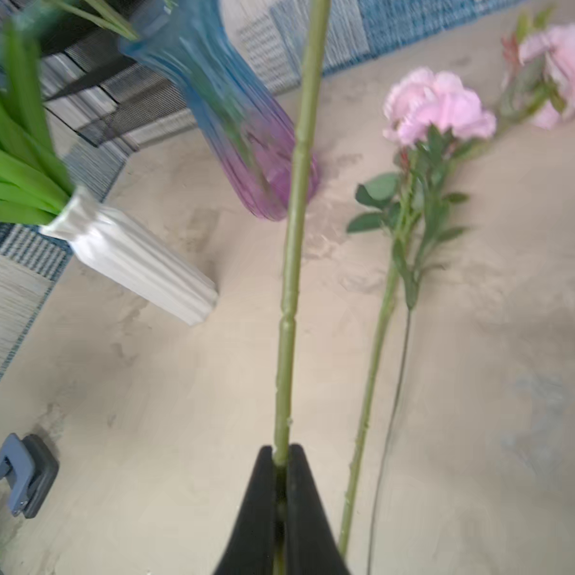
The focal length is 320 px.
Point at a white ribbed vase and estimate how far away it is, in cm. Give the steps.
Location: (115, 246)
Edge pixels: (63, 211), (212, 308)
Apparent span = sqrt((212 - 63)^2 + (308 - 211)^2) = 178 px
True span: about 18.1 cm
Distance = focal length * true span / apparent span = 320 * 18.1 / 178 = 32.5 cm
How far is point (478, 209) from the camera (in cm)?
29.3
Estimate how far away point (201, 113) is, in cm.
32.3
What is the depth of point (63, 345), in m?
0.547
